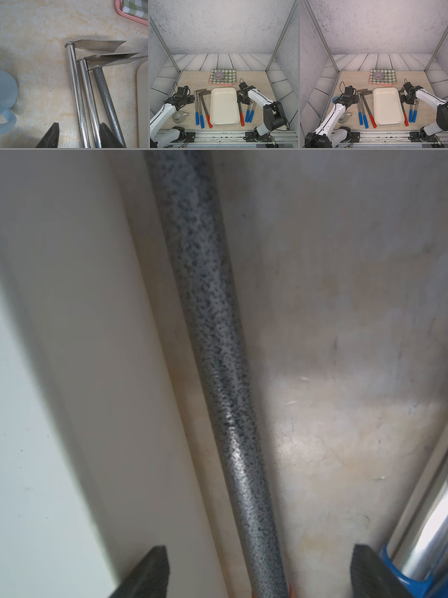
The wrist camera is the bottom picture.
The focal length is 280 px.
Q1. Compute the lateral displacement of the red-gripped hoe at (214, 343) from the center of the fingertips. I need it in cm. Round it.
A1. 2 centimeters to the left, more or less.

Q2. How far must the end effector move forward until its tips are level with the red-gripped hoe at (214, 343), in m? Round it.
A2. Something like 0.04 meters.

